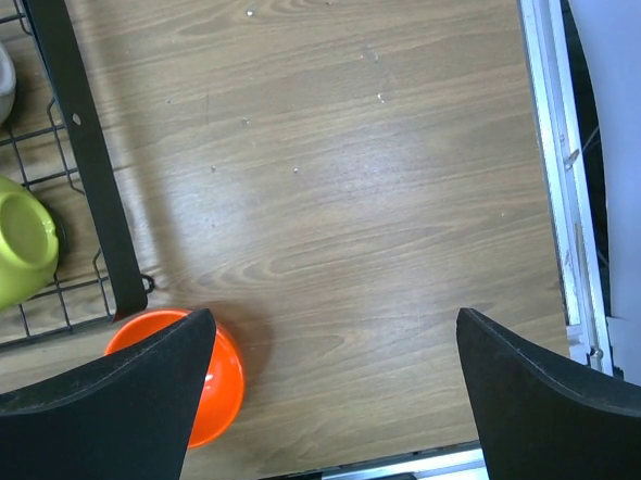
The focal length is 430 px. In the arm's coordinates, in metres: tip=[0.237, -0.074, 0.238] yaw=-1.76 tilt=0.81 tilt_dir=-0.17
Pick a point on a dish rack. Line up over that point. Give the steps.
Dish rack: at (87, 163)
Going straight down, the gripper lands at: (348, 270)
Error right in the image ≈ -0.190 m
Error up in the image ≈ 0.085 m
Image right, in the arm's axes = (cos(yaw), sin(yaw)) = (cos(-1.76), sin(-1.76)) = (-0.188, -0.982)
Image up, in the arm's axes = (-sin(yaw), cos(yaw)) = (0.982, -0.188)
Move = error right · image right + error up · image up = -0.190 · (-0.188, -0.982) + 0.085 · (0.982, -0.188) = (0.119, 0.171) m
Goal = tip + move = (0.237, -0.074) + (0.119, 0.171) = (0.356, 0.097) m
Distance to move = √(0.119² + 0.171²) = 0.208 m
Lined up to begin with (within 0.02 m)? 0.208 ≥ 0.02, so no
